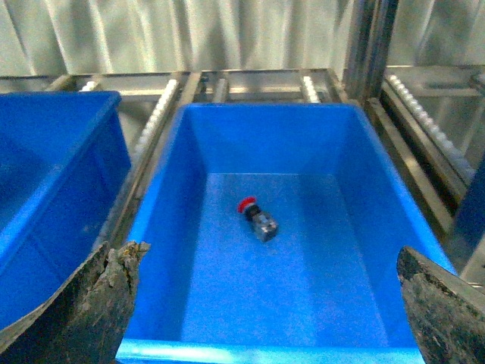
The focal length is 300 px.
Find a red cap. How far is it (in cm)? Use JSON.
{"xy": [250, 200], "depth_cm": 57.8}
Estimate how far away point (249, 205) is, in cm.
57.2
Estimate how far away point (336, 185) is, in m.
0.655
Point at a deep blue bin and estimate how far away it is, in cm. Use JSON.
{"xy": [317, 288], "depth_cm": 46.8}
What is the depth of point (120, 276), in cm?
8.6
